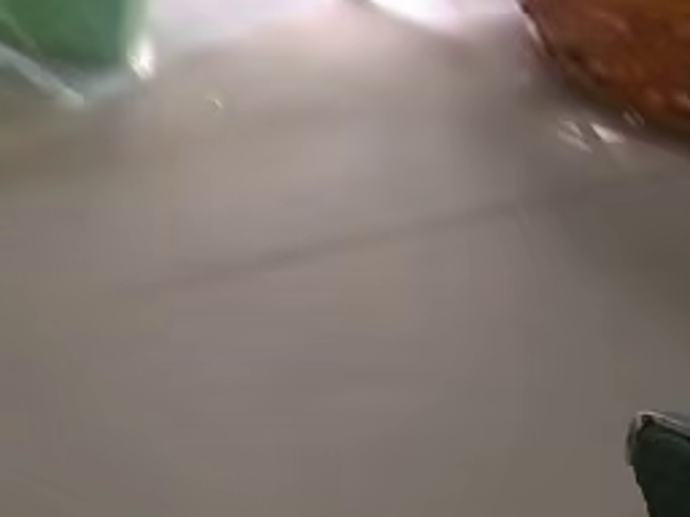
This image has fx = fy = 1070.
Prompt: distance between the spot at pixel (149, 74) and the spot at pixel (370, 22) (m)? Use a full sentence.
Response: The vector from the spot at pixel (149, 74) to the spot at pixel (370, 22) has a length of 0.12 m.

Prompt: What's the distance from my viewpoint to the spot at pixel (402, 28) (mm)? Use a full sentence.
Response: Relative to the camera, the spot at pixel (402, 28) sits at a depth of 480 mm.

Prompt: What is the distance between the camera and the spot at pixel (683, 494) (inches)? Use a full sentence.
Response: The spot at pixel (683, 494) is at a depth of 4 in.

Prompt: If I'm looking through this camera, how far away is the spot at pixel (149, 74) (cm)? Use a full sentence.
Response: The camera is separated from the spot at pixel (149, 74) by 40 cm.

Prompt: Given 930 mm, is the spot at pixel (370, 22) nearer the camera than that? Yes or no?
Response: yes

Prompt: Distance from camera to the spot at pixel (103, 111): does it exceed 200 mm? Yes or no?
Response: yes

